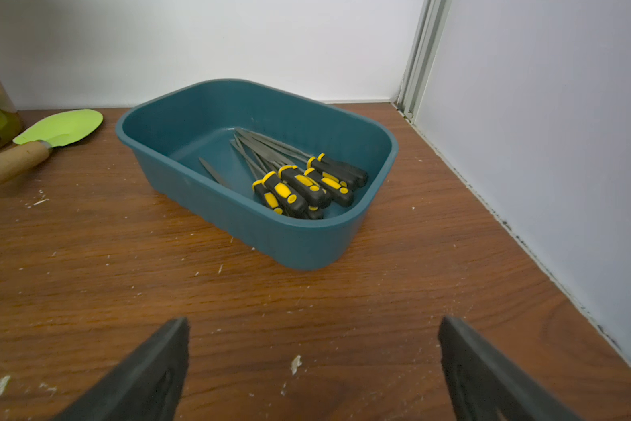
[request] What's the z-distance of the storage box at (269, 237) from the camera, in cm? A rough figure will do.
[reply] It's 21 cm away.
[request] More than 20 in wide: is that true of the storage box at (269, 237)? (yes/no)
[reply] No
